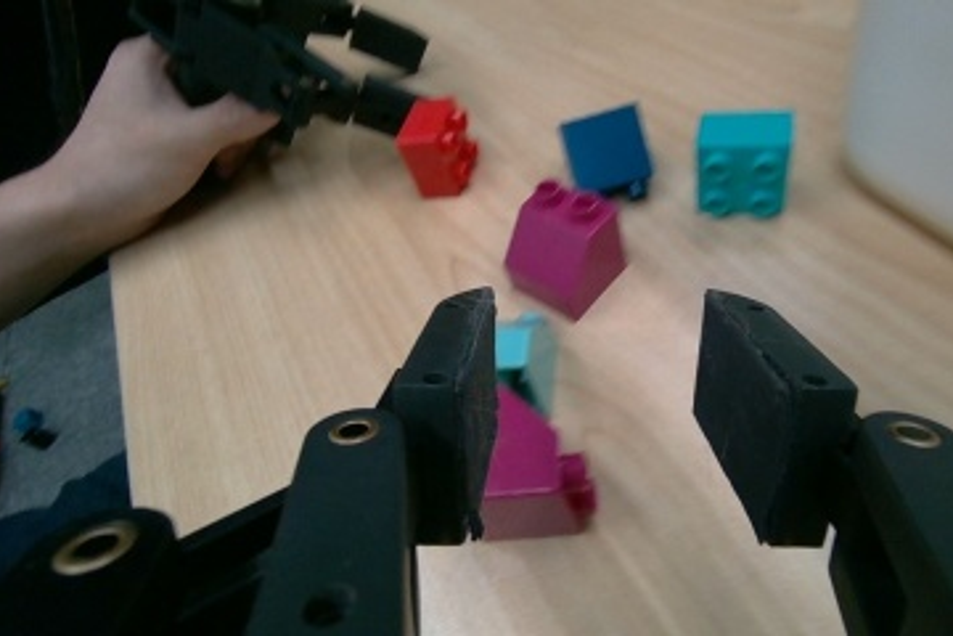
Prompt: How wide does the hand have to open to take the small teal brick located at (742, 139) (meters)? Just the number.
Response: 0.029

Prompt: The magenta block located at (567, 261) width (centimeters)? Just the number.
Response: 4.0

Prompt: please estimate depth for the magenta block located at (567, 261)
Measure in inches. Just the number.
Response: 7.5

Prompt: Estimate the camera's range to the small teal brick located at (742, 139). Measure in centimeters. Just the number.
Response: 19.4

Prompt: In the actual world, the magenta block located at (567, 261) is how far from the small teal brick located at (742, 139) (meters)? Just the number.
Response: 0.072

